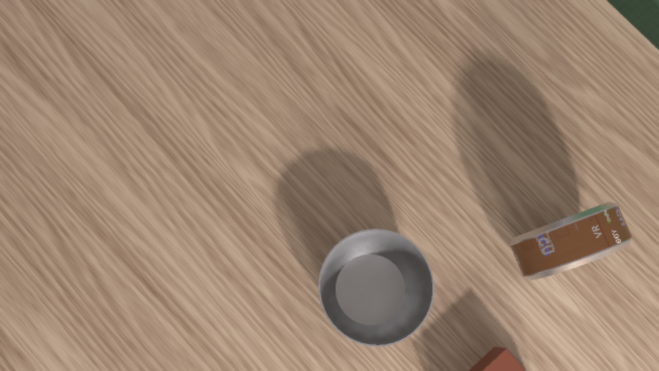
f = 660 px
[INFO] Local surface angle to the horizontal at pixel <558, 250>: 37 degrees
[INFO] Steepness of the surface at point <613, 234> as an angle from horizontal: 20 degrees
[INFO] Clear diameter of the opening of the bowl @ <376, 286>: 8 centimeters
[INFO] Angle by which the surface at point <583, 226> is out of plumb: 83 degrees
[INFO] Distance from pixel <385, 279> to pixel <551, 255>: 13 centimeters
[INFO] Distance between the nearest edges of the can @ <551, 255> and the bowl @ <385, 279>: 7 centimeters
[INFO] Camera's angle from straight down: 12 degrees
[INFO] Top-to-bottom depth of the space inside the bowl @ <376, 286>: 4 centimeters
